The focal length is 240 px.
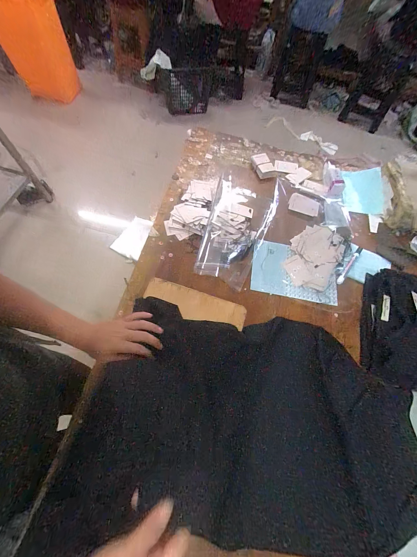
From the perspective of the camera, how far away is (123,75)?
2.023 metres

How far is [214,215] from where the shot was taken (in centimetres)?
68.2

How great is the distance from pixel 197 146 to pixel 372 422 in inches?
35.52

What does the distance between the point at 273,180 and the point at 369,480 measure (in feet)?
2.550

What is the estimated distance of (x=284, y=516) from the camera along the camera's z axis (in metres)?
0.427

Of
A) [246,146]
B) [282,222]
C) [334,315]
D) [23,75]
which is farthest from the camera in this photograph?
[23,75]

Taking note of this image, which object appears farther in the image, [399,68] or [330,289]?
[399,68]

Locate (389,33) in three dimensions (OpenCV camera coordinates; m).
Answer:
(1.217, -1.650, 1.583)

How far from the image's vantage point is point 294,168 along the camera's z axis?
30.23 inches

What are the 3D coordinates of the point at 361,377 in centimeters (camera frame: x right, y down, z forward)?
(34.3, 22.1, 52.9)

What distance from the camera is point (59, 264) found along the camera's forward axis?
149.0cm

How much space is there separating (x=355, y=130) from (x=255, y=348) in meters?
2.374

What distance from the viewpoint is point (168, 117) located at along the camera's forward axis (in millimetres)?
1908

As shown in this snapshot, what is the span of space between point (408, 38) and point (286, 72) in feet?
2.567

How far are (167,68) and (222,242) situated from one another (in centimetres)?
174.7

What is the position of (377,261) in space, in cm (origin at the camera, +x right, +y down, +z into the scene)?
(47.9, -5.0, 66.7)

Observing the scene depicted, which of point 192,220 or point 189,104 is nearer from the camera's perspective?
point 192,220

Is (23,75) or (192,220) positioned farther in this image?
(23,75)

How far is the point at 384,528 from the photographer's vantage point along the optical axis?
0.415 meters

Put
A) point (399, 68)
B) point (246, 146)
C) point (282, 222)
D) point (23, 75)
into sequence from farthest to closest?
1. point (23, 75)
2. point (399, 68)
3. point (246, 146)
4. point (282, 222)

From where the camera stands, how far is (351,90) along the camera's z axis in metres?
1.859

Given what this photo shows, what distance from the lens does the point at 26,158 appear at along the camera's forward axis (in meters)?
1.314

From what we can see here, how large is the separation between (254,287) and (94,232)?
123.0 centimetres
